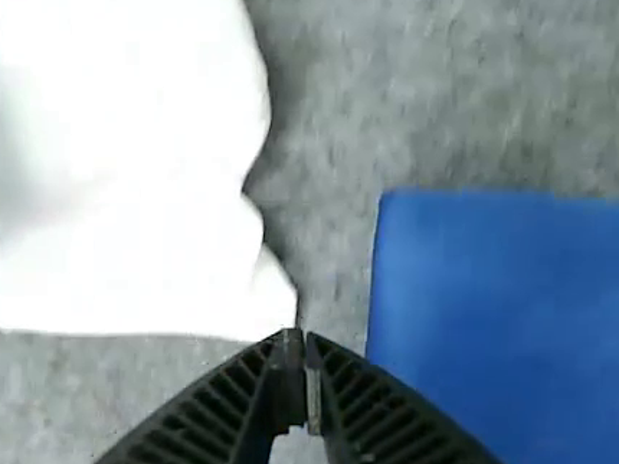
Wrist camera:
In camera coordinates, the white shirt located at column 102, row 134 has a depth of 15.6 cm.
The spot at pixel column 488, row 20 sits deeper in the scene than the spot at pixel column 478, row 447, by 5.7 cm.
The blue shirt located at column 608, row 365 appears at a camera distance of 16.7 cm.
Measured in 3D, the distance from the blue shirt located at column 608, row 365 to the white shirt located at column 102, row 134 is 13.9 cm.
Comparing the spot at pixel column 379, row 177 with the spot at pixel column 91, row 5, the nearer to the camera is the spot at pixel column 91, row 5.
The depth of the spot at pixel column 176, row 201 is 16.6 cm.
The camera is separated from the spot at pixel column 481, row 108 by 15.8 cm.
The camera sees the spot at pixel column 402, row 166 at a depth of 16.5 cm.
